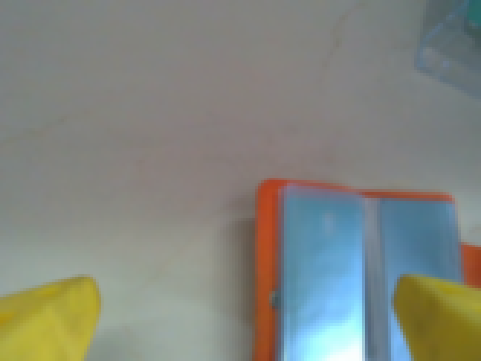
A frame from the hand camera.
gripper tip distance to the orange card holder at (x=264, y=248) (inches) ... 1.3
